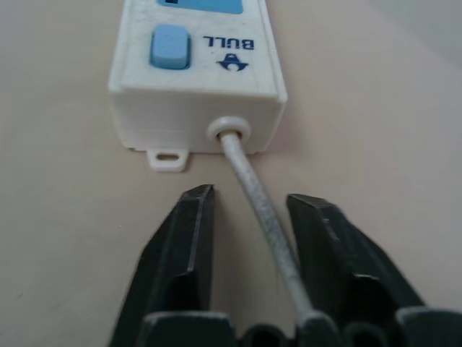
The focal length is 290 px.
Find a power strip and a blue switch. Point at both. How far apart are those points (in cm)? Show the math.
Power strip: at (196, 74), depth ≈ 9.4 cm
Blue switch: at (170, 45), depth ≈ 9.4 cm
Offset across the image ≈ 1.3 cm
Depth offset = 9.4 - 9.4 = 0.0 cm
Total distance = √(offset across the image² + depth offset²) = √(1.3² + 0.0²) = 1.3 cm
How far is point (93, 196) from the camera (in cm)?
10.5
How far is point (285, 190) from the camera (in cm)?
11.6
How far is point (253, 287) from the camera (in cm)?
9.4
